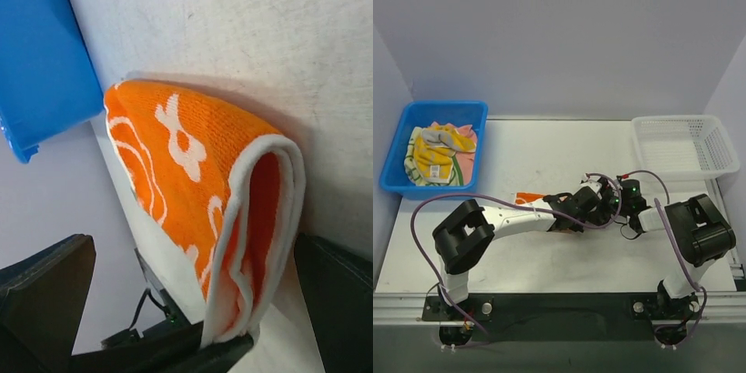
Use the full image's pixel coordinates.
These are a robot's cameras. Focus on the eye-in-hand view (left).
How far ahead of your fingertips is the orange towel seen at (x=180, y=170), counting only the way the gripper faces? 6.6 centimetres along the approach axis.
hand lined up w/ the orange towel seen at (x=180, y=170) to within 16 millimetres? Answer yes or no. No
